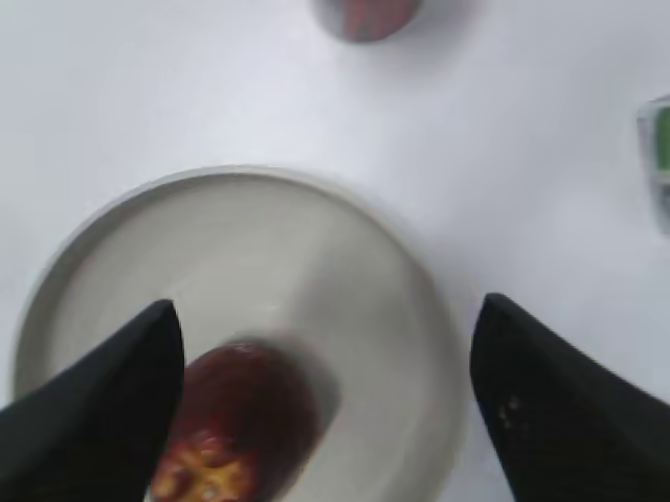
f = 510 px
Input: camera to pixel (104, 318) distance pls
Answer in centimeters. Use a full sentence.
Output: The distance from the camera to pixel (104, 318) is 24.0 centimeters.
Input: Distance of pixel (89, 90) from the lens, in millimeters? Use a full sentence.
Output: Looking through the camera, pixel (89, 90) is about 245 millimeters away.
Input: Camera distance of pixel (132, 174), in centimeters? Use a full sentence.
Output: The distance from the camera to pixel (132, 174) is 24.8 centimeters.
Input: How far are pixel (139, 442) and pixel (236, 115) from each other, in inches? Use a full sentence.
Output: distance from pixel (139, 442) to pixel (236, 115) is roughly 6.8 inches
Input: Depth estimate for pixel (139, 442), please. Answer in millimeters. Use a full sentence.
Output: The estimated depth of pixel (139, 442) from the camera is 94 millimeters.
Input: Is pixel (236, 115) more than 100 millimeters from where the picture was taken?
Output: yes
